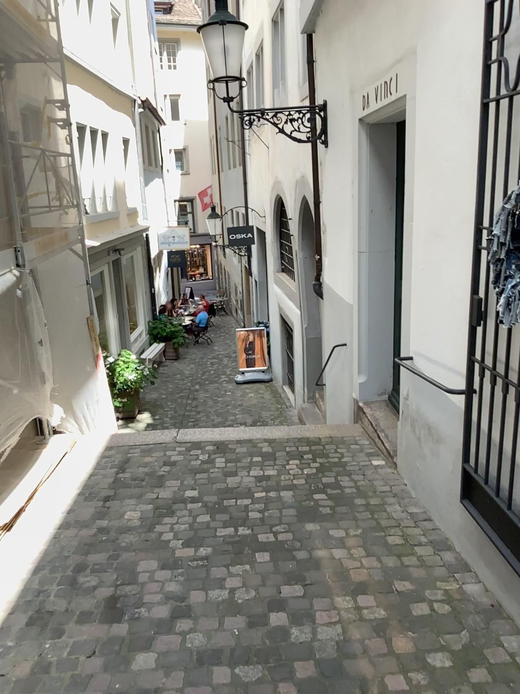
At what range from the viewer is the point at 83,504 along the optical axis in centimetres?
366

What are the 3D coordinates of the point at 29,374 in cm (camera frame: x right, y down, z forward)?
(-179, 22, 447)

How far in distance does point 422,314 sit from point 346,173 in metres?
2.17

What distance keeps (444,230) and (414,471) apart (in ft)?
5.14

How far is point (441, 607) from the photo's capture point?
2428mm

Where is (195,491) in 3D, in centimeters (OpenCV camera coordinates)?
(-43, 96, 381)

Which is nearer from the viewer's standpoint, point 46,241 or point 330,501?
point 330,501

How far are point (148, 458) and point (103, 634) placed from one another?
220cm

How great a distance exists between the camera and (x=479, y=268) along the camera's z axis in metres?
2.34

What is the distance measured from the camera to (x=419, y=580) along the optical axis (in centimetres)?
263

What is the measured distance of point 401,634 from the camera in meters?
2.26

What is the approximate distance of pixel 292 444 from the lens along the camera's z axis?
469cm

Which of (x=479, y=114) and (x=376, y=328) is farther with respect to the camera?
(x=376, y=328)

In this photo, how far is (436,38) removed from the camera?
280cm

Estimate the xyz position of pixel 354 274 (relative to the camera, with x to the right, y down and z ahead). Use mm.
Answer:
(802, -608, 4949)

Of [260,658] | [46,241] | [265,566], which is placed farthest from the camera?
[46,241]

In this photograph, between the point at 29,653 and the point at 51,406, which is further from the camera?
the point at 51,406

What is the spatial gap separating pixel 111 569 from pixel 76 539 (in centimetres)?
43

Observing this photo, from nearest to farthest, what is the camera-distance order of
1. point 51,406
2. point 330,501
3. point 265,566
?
1. point 265,566
2. point 330,501
3. point 51,406

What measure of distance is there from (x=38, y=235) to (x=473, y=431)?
3.81 metres

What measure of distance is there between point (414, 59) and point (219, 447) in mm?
3068

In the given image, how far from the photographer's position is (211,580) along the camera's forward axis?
8.89 ft

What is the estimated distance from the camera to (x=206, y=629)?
2344 mm
